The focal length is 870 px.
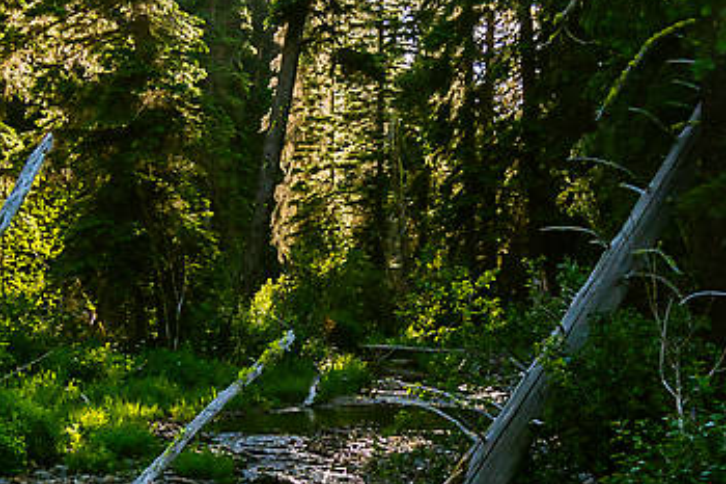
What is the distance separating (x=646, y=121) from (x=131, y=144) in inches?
404

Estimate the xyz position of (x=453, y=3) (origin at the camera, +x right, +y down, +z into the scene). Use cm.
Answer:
(153, -398, 1531)

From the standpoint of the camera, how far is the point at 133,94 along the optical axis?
15677 mm

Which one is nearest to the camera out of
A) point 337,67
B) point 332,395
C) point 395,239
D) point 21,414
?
point 21,414

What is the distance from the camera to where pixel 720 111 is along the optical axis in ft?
21.7

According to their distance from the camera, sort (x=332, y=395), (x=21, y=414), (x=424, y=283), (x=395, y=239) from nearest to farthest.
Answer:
1. (x=21, y=414)
2. (x=424, y=283)
3. (x=332, y=395)
4. (x=395, y=239)

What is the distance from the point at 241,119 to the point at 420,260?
10634mm

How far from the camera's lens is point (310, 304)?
22.4 m

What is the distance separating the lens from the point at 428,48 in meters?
16.6

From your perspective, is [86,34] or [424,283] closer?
[424,283]

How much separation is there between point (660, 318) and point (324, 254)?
66.9ft

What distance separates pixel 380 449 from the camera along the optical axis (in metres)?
11.3

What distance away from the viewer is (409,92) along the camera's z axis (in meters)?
17.6

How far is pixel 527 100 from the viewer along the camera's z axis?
15.2 metres

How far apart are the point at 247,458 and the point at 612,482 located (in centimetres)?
608

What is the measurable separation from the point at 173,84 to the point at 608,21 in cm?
976

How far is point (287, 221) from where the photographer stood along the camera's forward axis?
1143 inches

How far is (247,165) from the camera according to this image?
24816 mm

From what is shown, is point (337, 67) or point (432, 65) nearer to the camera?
point (432, 65)

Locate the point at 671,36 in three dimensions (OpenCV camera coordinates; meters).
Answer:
(2.86, -1.87, 8.36)

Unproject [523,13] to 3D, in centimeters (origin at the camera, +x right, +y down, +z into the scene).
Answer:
(262, -365, 1470)

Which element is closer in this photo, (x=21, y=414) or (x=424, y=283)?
(x=21, y=414)

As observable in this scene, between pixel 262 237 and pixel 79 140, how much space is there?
4416mm
